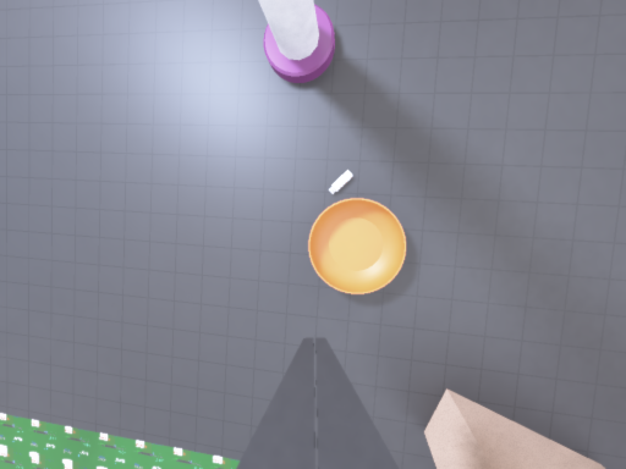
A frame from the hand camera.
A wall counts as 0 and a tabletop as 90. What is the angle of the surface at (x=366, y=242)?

90°

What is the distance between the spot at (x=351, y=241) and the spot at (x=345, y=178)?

8.1 cm

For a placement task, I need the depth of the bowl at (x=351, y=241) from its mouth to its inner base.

2.8 cm

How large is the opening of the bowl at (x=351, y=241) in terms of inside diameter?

11.2 cm

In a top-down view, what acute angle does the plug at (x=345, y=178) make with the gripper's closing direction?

42°

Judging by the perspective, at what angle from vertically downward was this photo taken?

9°

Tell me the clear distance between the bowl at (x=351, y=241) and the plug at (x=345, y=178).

2.2 cm

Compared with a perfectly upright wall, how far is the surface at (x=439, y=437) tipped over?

0°

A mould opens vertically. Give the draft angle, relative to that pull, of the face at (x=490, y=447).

0°

